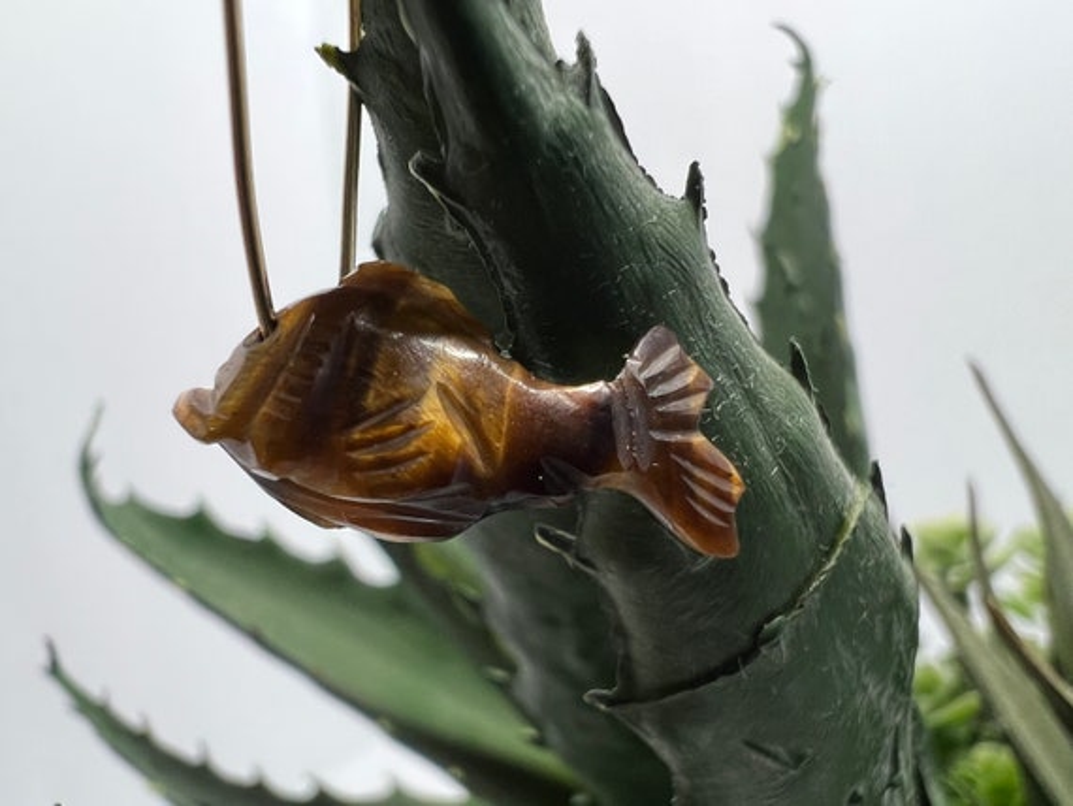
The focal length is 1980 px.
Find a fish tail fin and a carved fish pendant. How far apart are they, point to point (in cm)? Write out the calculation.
Fish tail fin: pixel (672, 447), depth ≈ 13.3 cm
Carved fish pendant: pixel (452, 420), depth ≈ 13.4 cm
Gap in the image plane ≈ 1.5 cm
Depth gap = 13.4 - 13.3 = 0.1 cm
Distance = √(gap in the image plane² + depth gap²) = √(1.5² + 0.1²) = 1.5 cm
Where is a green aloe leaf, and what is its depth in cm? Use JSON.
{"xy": [810, 274], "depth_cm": 22.2}
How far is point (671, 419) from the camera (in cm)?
13.3
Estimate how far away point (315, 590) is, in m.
0.23
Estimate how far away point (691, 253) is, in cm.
14.9
